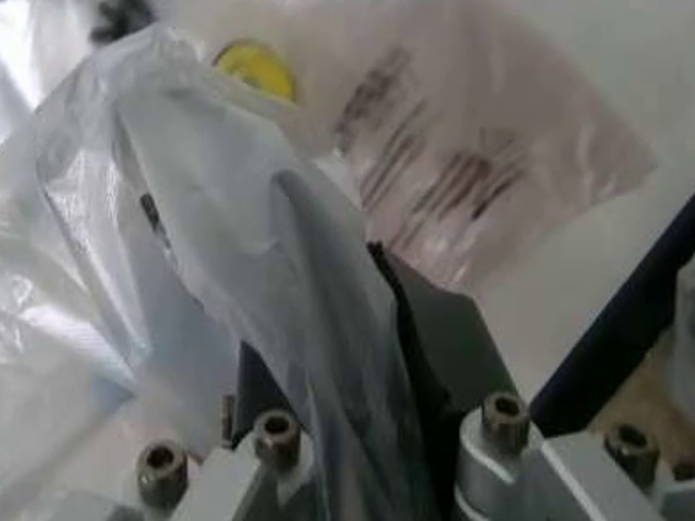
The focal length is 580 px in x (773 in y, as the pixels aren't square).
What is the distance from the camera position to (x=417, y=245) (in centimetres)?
37.4

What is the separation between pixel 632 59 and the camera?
16.51 inches

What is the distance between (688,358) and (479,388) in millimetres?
385

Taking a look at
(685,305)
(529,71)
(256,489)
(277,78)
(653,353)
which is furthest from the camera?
(653,353)

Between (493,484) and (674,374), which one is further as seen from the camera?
(674,374)

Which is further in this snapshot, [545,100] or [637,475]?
[545,100]

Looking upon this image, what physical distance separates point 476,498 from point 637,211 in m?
0.43

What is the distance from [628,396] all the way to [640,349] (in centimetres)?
3.1

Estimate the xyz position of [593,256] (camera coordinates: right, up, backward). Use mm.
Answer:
(191, 2, -477)

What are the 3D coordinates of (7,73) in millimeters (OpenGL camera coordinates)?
(-220, 91, -354)

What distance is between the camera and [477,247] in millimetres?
362

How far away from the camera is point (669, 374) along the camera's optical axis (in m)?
0.48

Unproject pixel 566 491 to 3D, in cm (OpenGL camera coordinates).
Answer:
(2.8, -2.2, -7.6)

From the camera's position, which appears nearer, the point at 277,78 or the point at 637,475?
the point at 637,475

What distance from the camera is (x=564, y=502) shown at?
0.08m

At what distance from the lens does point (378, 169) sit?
359mm

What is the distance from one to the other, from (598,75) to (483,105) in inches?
6.34

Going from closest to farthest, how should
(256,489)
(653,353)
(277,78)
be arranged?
1. (256,489)
2. (277,78)
3. (653,353)

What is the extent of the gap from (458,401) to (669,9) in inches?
15.46

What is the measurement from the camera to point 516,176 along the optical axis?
1.086 feet

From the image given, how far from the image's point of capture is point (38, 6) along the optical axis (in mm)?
335

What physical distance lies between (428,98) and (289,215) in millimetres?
217

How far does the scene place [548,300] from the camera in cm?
48.8
